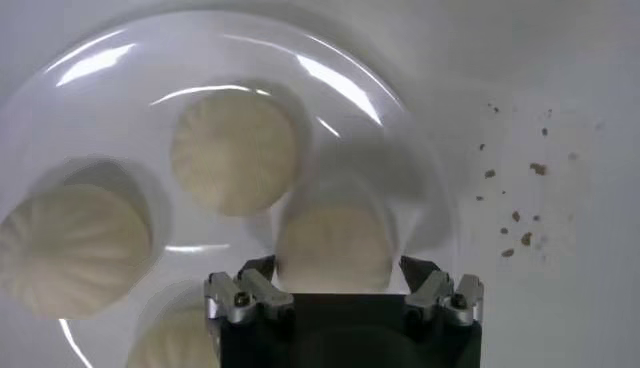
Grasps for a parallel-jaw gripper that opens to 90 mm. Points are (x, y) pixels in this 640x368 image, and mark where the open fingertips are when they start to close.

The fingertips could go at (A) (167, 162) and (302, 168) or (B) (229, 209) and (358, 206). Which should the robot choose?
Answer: A

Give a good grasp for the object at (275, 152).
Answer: [[167, 157], [302, 163]]

